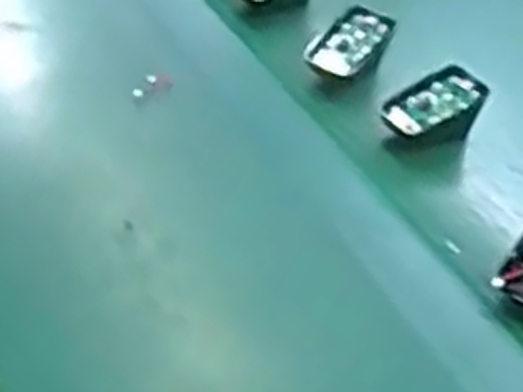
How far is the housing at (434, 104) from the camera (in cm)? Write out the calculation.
Edge pixels: (382, 105), (483, 105)
Physical size: about 7.2 cm
Size in the image = 483 - 382 = 101 px
Focal length: about 970 px
Distance from the camera = focal length * physical size / size in the image = 970 * 7.2 / 101 = 69.1 cm
